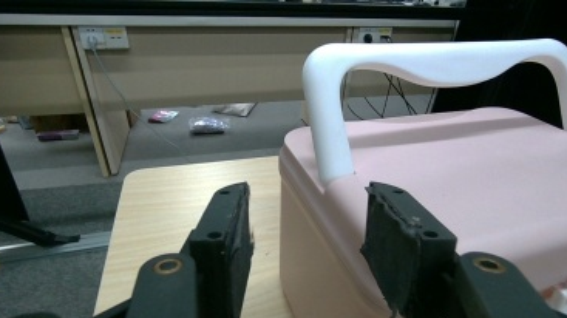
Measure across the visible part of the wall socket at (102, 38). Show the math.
Physical size ≈ 16.7 cm
Opposite edges: (81, 38), (127, 38)
Size in the image = 127 - 81 = 46 px
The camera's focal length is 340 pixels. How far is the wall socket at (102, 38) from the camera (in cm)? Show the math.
Distance from the camera = focal length * physical size / size in the image = 340 * 16.7 / 46 = 123.4 cm
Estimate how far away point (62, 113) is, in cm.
142.2
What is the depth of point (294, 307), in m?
0.271
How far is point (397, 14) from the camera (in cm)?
115.7
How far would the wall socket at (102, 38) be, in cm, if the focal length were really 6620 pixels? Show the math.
Distance from the camera = focal length * physical size / size in the image = 6620 * 16.7 / 46 = 2403.3 cm
